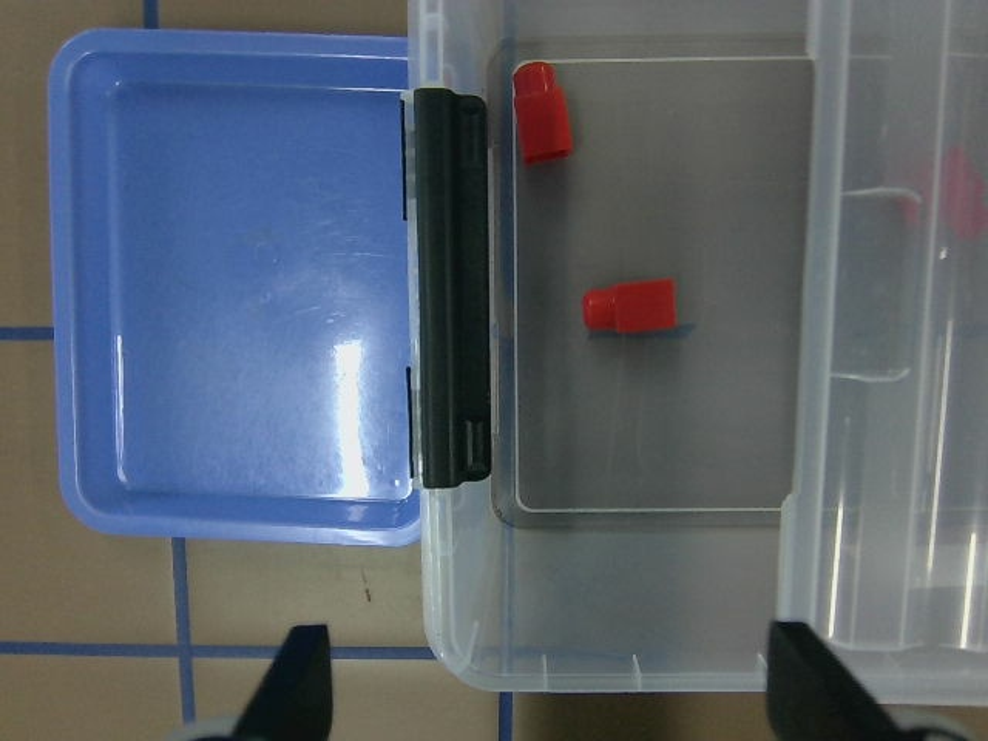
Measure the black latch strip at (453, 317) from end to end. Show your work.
True size ≈ 17.5 cm
Edges: (449, 91), (456, 485)
Size in the image = √((456 - 449)² + (485 - 91)²) = 394 px
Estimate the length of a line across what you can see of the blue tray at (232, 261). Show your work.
True size ≈ 33.5 cm
Edges: (226, 32), (240, 538)
Size in the image = √((240 - 226)² + (538 - 32)²) = 506 px
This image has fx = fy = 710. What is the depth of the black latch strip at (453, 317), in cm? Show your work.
Depth = focal length · true size / size in the image = 710 · 17.5 / 394 = 31.5 cm
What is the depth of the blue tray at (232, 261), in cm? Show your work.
Depth = focal length · true size / size in the image = 710 · 33.5 / 506 = 47.0 cm
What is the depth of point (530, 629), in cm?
51.8
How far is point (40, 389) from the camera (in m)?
0.506
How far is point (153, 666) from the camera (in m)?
0.530
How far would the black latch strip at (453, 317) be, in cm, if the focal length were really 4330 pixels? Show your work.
Depth = focal length · true size / size in the image = 4330 · 17.5 / 394 = 192.3 cm
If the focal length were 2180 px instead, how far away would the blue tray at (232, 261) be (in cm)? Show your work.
Depth = focal length · true size / size in the image = 2180 · 33.5 / 506 = 144.3 cm
